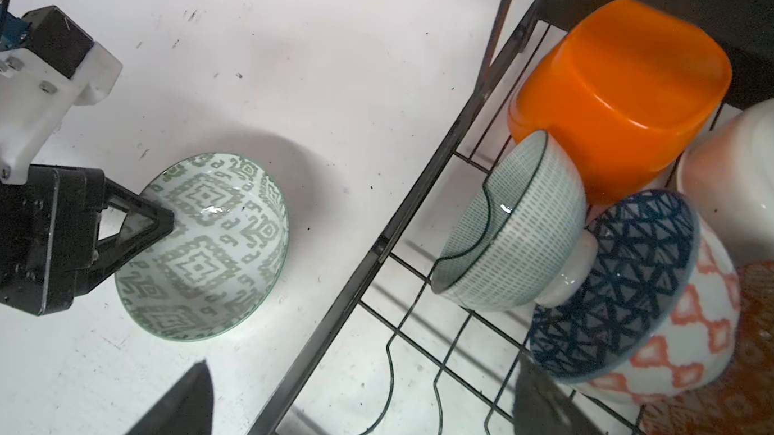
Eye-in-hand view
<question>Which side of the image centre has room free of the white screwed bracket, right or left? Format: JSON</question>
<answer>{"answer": "right"}</answer>
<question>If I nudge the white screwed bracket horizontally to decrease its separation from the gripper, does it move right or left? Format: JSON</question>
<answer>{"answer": "right"}</answer>
